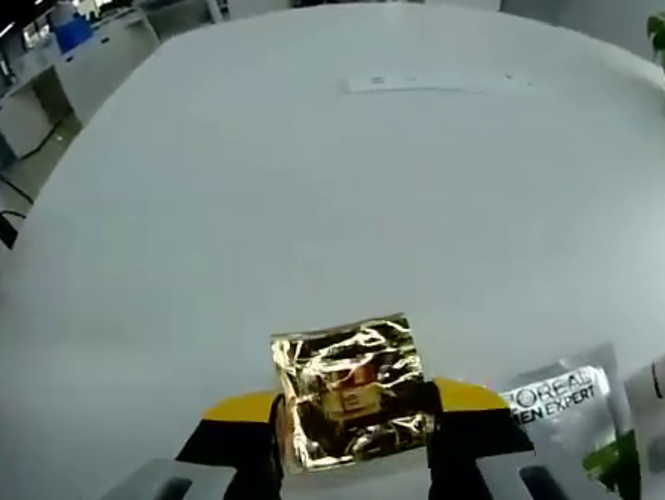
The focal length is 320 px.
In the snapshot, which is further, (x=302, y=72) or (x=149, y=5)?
(x=149, y=5)

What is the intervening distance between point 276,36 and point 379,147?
17.13 inches

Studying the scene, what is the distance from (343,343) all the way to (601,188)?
0.288m

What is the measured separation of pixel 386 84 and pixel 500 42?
0.364 meters

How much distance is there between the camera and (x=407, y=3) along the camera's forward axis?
676 millimetres

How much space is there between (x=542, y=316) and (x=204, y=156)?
31.1 cm

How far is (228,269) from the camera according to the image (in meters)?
0.204

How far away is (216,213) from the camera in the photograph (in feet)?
0.773

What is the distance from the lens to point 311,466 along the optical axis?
102 mm

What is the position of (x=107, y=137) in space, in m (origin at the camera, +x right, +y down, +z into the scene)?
(-0.329, -0.158, 0.352)

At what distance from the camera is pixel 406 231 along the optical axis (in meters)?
0.210

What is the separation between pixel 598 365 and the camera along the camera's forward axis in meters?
0.134

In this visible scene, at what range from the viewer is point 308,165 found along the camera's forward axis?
0.849 ft

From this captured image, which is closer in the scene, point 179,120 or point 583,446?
point 583,446

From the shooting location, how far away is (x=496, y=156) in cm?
25.1

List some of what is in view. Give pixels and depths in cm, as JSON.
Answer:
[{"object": "white table", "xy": [312, 180], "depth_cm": 24.7}, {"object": "small gold shiny box", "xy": [349, 388], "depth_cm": 11.7}]

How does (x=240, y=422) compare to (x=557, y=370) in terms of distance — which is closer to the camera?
(x=240, y=422)

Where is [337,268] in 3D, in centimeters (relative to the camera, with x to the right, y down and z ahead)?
(0.3, 1.1, 19.8)
